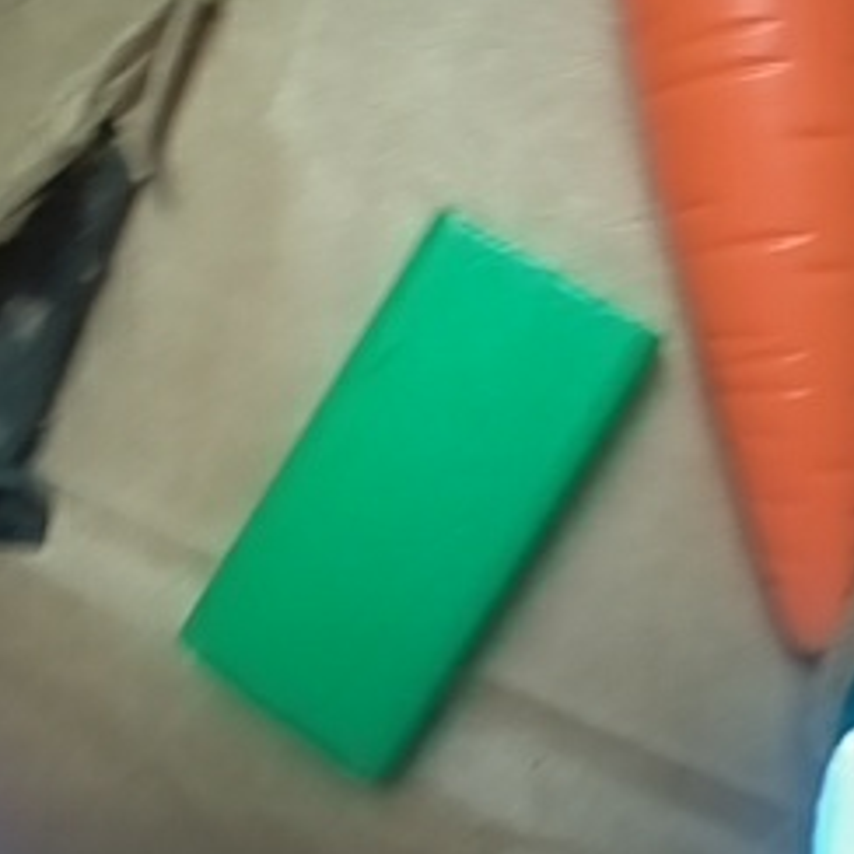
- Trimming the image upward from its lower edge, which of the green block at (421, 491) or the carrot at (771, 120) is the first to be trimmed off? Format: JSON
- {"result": "the green block"}
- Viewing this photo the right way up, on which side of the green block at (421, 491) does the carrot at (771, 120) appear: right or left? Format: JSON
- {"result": "right"}
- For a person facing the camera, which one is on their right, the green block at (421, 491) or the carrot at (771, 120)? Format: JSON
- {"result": "the green block"}
